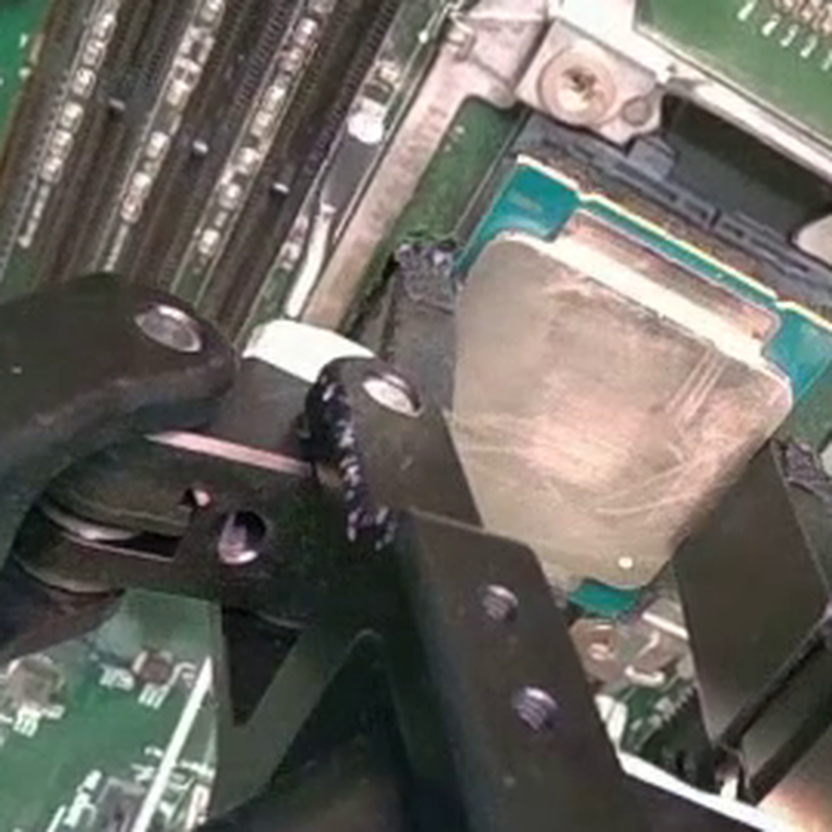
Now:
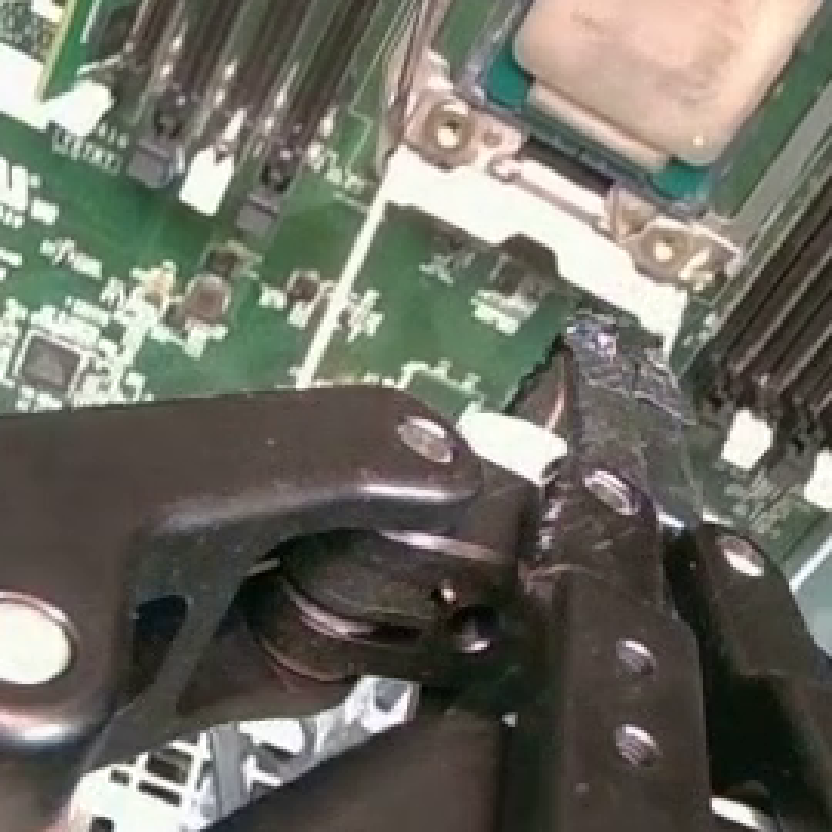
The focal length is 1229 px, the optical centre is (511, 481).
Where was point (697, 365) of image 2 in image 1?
[652, 743]
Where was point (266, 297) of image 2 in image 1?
[109, 677]
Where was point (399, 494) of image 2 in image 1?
moved
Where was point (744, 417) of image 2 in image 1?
hidden
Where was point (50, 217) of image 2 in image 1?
out of view
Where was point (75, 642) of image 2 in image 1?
on the gripper
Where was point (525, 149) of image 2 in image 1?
hidden
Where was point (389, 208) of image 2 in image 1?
hidden
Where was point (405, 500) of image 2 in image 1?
moved
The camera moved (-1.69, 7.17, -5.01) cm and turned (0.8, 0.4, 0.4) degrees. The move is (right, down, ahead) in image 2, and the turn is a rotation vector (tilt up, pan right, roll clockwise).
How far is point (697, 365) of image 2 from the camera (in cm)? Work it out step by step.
In image 1: (652, 743)
Lens distortion: small
Without the rotation = (652, 743) rotated by (-0.8, -0.4, -0.4) degrees = (646, 760)
Shift in y = 760 - 365 = 395 px
Pixels from centre = 760 - 481 = 279 px
Depth = (focal length × move down - pixels from centre × move ahead) / shift = (1229 × 7.17 - 279 × (-5.01)) / 395 = (8811.93 - (-1397.79)) / 395 = 10209.72 / 395 = 25.8 cm
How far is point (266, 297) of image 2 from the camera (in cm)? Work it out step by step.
In image 1: (109, 677)
Lens distortion: small
Without the rotation = (109, 677) rotated by (-0.8, -0.4, -0.4) degrees = (100, 698)
Shift in y = 698 - 297 = 401 px
Pixels from centre = 698 - 481 = 217 px
Depth = (focal length × move down - pixels from centre × move ahead) / shift = (1229 × 7.17 - 217 × (-5.01)) / 401 = (8811.93 - (-1087.17)) / 401 = 9899.1 / 401 = 24.7 cm
